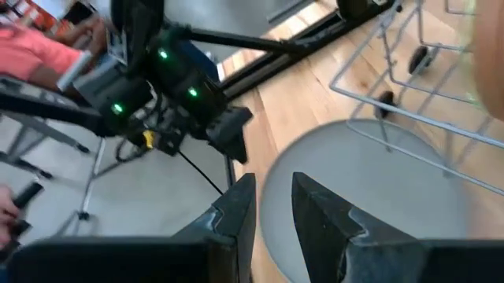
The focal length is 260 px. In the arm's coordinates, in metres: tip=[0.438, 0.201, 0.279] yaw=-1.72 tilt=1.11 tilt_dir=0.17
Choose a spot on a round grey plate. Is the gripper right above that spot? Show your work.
Round grey plate: pixel (396, 187)
Spot straight below the gripper: (387, 279)
Error right in the picture ≈ 0.045 m
Error up in the picture ≈ 0.107 m
Picture right, in the arm's axes = (cos(yaw), sin(yaw)) = (cos(-1.72), sin(-1.72)) = (-0.149, -0.989)
Picture up, in the arm's axes = (-sin(yaw), cos(yaw)) = (0.989, -0.149)
Move = error right × picture right + error up × picture up = 0.045 × (-0.149, -0.989) + 0.107 × (0.989, -0.149) = (0.099, -0.060) m
Target = tip + move = (0.438, 0.201) + (0.099, -0.060) = (0.537, 0.141) m
Distance to move = √(0.099² + (-0.060)²) = 0.116 m
Lined up (within 0.02 m)? 0.116 ≥ 0.02, so no
